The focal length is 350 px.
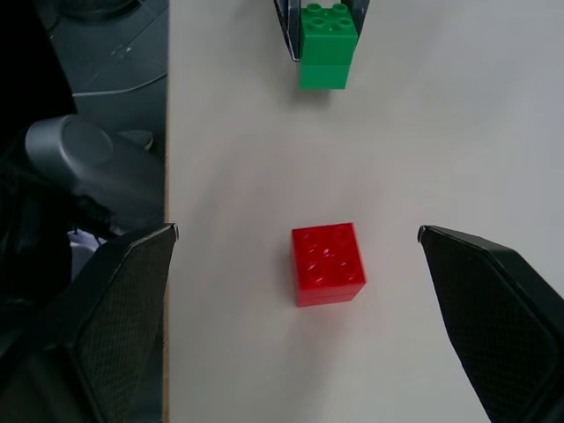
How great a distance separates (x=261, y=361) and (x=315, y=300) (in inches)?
1.59

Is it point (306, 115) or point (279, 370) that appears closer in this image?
point (279, 370)

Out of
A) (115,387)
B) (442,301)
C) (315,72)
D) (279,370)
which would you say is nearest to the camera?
(115,387)

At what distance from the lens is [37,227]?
1.011ft

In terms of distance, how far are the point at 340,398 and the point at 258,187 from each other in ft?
0.405

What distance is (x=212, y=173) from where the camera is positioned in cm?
22.0

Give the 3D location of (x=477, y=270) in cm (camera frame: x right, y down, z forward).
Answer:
(4.3, 1.3, 7.4)

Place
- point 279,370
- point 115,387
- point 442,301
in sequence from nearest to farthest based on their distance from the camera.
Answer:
point 115,387, point 442,301, point 279,370

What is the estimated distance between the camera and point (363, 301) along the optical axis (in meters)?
0.182

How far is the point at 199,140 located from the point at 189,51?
9.2 centimetres

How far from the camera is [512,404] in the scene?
6.3cm

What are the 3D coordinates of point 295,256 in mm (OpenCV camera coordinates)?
(8, 21, 159)

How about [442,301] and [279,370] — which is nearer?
[442,301]

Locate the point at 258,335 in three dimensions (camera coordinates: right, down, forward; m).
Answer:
(-0.010, 0.063, 0.175)

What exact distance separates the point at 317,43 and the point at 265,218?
104mm

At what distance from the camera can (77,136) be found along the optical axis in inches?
14.67

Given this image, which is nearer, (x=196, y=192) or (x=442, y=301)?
(x=442, y=301)

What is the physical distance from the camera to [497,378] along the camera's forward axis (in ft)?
0.219

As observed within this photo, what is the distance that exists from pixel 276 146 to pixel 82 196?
268 millimetres

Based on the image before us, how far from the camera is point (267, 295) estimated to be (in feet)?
0.605

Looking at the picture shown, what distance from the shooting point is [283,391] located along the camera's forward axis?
0.536 feet

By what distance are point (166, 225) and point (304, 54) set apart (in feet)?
0.492

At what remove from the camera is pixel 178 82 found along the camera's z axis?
10.19 inches
